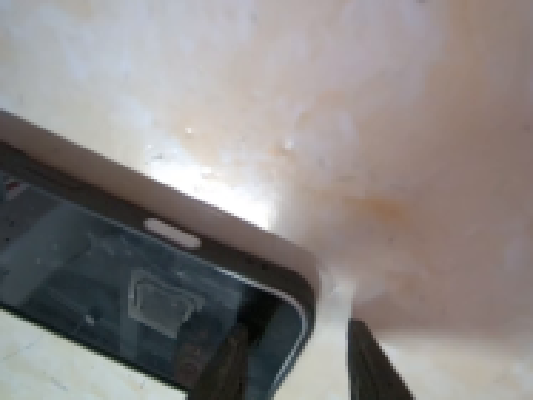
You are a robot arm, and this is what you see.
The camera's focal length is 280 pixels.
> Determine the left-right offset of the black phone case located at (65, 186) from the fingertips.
Left by 7.5 centimetres.
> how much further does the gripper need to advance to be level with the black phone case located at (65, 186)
About 2.1 centimetres.
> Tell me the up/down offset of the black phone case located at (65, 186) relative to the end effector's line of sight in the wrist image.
Up by 4.7 centimetres.
